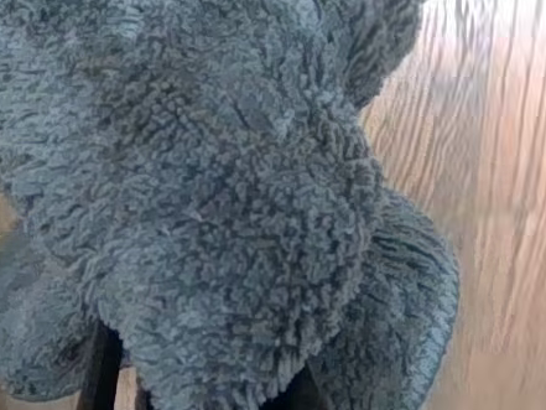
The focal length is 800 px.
The range from the camera to the spot at (511, 16) is 17.9 inches.
From where the picture was taken, the spot at (482, 393) is about 20.8 inches away.
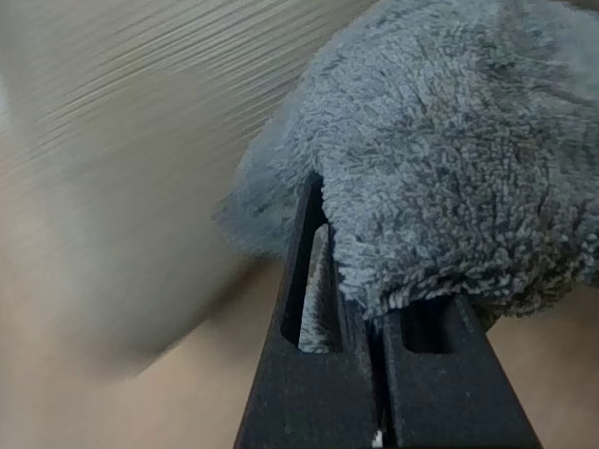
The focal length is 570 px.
The range from the camera to the spot at (208, 431) is 15.5 inches.
From where the picture was taken, the spot at (223, 362) is about 14.5 inches away.
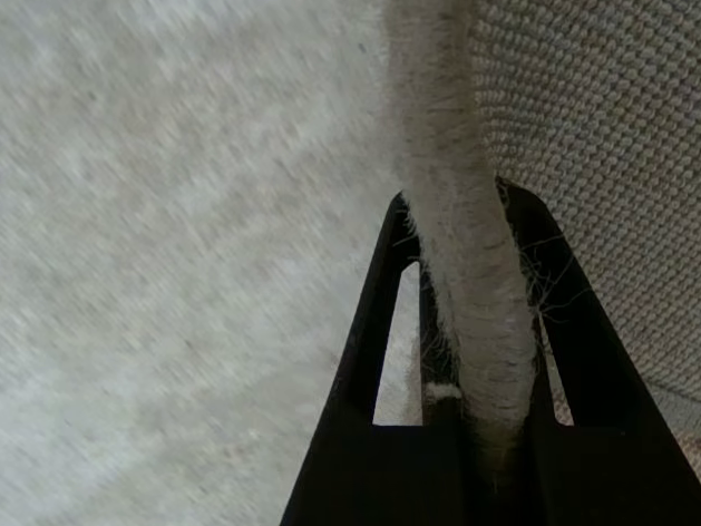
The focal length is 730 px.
The range from the camera to the spot at (571, 93) is 5.8 inches.
From where the picture was taken, the spot at (670, 28) is about 5.6 inches away.
